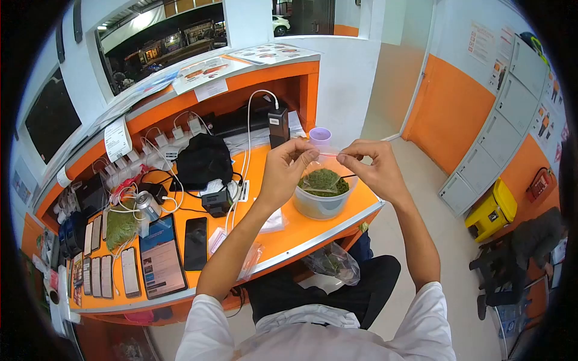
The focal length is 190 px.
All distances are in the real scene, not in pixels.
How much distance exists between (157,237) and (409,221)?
0.660m

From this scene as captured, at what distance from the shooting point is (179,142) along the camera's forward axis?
64.2 centimetres

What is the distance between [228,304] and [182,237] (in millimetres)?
799

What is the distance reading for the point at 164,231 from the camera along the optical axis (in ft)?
1.511

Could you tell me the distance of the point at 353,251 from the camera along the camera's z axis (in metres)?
0.882

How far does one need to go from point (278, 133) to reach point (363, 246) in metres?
0.774

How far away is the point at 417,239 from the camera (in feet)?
0.895

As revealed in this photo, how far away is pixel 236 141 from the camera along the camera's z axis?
64.9 centimetres

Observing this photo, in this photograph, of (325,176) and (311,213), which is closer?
(325,176)

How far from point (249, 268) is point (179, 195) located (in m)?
0.352

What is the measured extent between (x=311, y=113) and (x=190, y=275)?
66.3 cm

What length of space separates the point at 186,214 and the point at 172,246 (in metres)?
0.116

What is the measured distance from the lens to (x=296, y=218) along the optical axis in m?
0.500

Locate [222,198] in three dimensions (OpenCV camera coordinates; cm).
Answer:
(-18.4, 4.2, 46.2)

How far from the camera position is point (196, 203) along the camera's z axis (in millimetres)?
534

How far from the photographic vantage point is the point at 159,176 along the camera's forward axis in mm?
593

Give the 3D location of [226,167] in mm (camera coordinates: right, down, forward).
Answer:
(-207, -49, 556)

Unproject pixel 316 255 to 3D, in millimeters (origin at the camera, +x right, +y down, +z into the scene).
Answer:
(101, 304, 726)

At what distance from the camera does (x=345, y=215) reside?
0.507 metres
